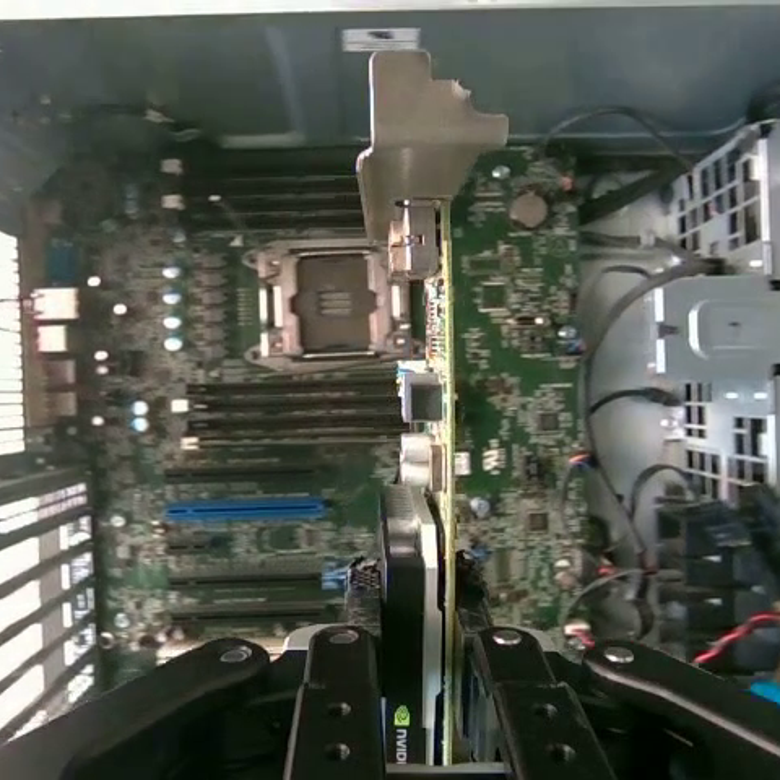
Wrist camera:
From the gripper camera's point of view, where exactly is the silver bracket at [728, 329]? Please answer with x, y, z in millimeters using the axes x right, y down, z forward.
(159, -32, 294)
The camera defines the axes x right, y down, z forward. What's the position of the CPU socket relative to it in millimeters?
(-30, -50, 368)
